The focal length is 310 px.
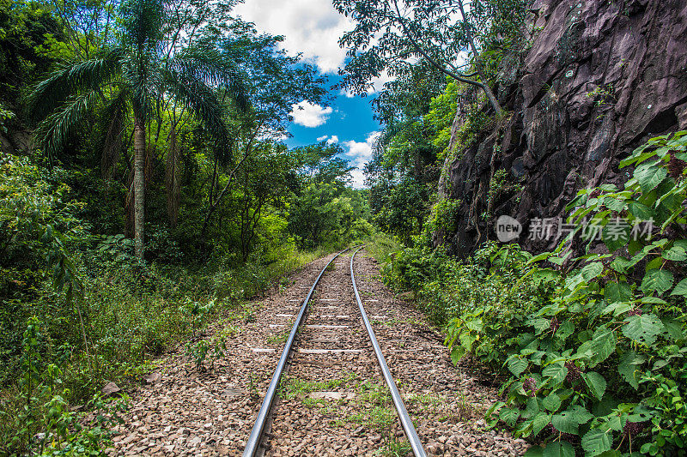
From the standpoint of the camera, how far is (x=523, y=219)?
5.56m

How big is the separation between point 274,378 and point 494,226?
5.06 metres

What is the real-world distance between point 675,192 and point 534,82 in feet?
14.1

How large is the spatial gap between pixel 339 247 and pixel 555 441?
2774 centimetres

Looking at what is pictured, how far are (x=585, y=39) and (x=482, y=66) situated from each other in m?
3.18

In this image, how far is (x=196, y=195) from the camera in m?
12.3

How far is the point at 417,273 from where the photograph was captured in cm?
847

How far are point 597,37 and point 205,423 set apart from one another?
7136 mm

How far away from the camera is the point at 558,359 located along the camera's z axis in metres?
2.54

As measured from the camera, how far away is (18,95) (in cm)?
981

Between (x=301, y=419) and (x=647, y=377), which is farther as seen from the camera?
(x=301, y=419)

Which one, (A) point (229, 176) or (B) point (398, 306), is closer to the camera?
(B) point (398, 306)

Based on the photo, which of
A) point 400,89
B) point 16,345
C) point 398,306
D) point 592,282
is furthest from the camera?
point 400,89

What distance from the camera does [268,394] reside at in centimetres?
343

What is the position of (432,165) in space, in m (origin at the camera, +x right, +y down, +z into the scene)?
(3.74, -2.67, 13.23)

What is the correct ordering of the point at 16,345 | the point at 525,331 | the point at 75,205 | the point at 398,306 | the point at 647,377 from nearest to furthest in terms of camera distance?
the point at 647,377 < the point at 525,331 < the point at 16,345 < the point at 75,205 < the point at 398,306

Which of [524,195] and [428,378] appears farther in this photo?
[524,195]

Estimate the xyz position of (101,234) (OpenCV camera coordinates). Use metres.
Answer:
(-7.23, 0.18, 9.41)

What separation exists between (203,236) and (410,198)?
8.19m

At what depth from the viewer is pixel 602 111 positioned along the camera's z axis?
14.0 ft

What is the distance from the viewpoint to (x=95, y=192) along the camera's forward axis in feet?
31.5

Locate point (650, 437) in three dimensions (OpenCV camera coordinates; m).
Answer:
(2.17, 1.48, 2.22)

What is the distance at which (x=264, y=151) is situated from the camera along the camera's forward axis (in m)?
12.6
